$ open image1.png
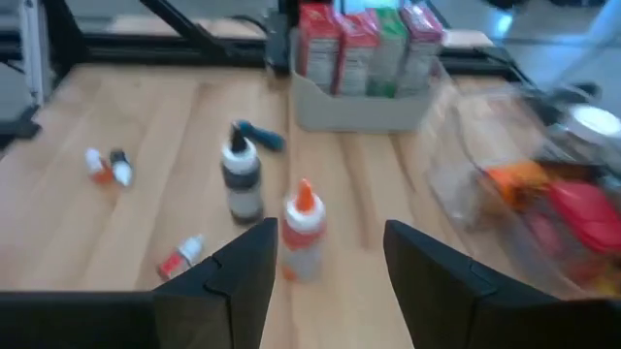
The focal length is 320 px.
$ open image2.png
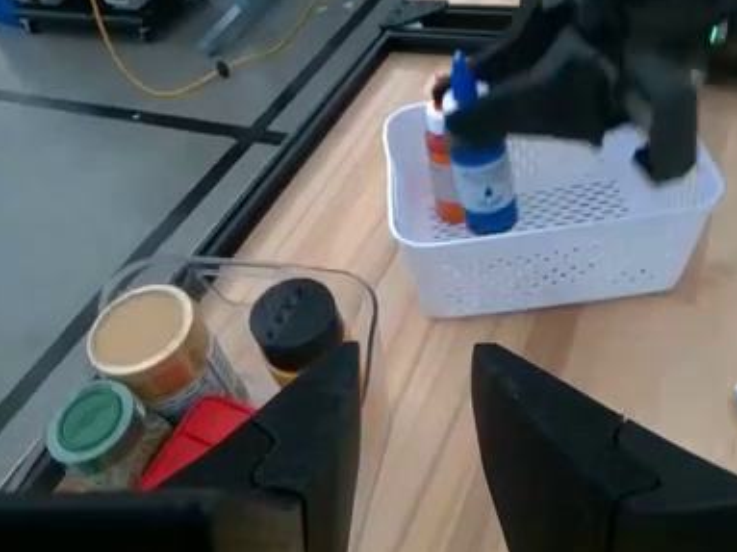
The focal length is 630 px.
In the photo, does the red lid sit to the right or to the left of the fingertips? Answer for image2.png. left
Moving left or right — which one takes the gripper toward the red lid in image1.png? right
